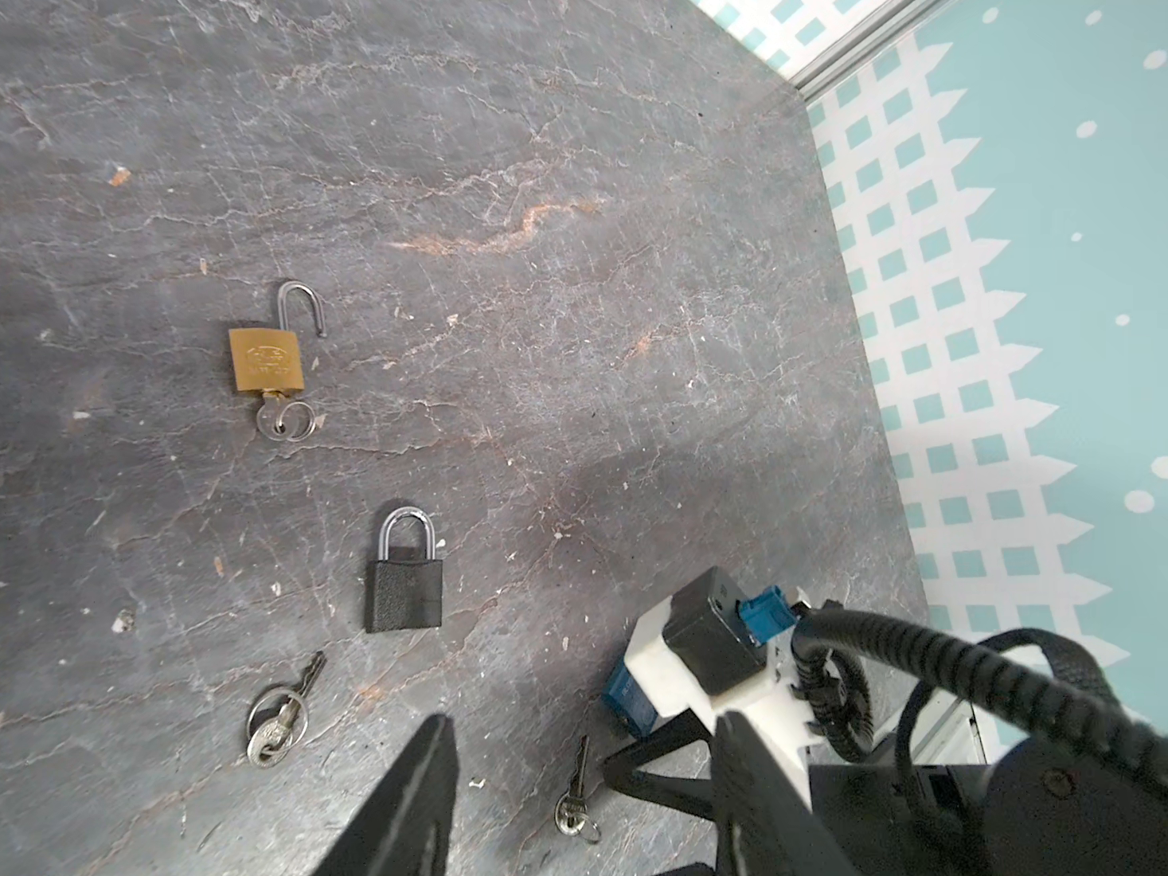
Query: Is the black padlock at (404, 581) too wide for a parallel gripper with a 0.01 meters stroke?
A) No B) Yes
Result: B
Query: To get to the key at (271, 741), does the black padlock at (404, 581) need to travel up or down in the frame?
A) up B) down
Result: B
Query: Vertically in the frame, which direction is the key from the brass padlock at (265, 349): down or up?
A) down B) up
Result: A
